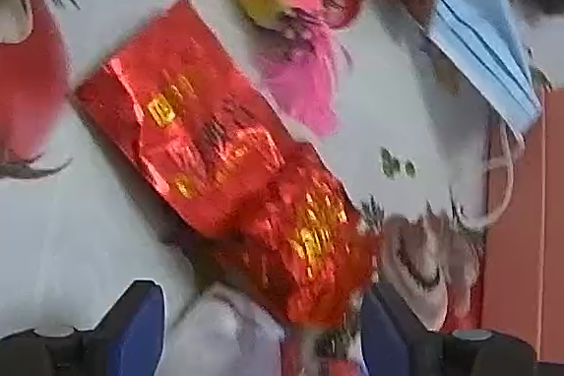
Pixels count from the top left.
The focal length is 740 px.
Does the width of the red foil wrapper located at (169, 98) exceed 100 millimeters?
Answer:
no
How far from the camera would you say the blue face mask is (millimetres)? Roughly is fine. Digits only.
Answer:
363
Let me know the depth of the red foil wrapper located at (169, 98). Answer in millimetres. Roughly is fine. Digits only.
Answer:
210
